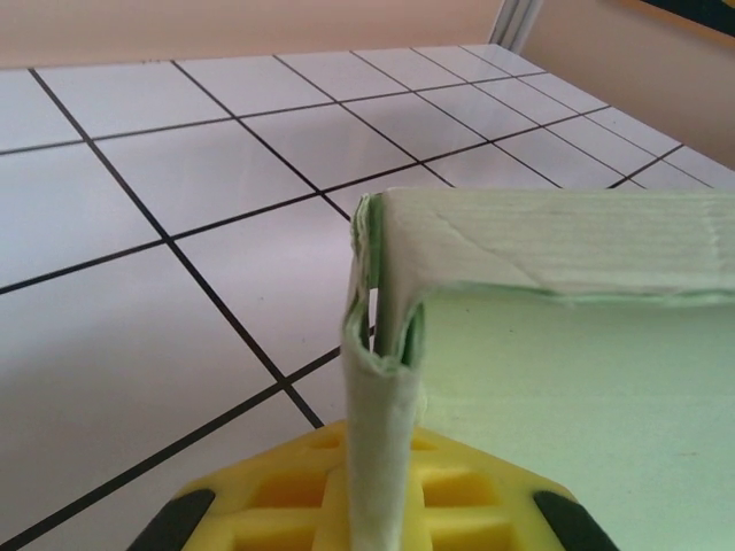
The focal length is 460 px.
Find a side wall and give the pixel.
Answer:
(551,258)

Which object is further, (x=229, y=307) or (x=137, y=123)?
(x=137, y=123)

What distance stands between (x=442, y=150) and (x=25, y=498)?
33.8 cm

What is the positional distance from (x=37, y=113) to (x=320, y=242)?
19.7 cm

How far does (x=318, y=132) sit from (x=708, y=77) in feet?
1.707

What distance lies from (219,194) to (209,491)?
0.224m

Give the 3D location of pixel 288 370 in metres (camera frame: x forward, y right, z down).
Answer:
(0.192, -0.032, 0.039)

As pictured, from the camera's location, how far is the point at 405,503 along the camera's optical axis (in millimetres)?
61

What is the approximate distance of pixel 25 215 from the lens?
8.55 inches

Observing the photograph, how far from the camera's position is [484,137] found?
0.417m

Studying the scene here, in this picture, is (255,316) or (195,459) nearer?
(195,459)

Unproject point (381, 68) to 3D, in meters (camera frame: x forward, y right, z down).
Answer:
(0.480, 0.017, -0.222)

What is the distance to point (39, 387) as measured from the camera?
16.2cm

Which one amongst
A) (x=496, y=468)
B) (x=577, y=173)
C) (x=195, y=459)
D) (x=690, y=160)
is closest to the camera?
(x=496, y=468)

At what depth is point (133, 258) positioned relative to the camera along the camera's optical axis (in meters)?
0.215

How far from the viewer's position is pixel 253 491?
0.066 metres

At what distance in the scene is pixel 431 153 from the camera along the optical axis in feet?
1.203

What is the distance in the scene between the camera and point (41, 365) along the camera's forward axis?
16.8 centimetres
